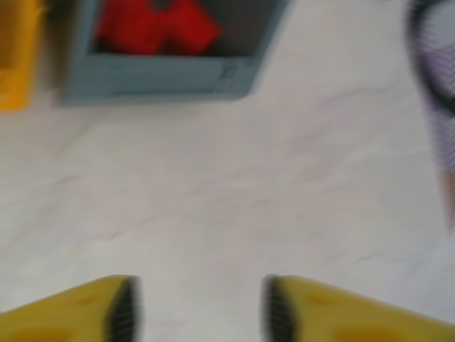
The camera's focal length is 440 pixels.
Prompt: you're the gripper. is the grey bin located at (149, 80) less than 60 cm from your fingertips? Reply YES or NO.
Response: YES.

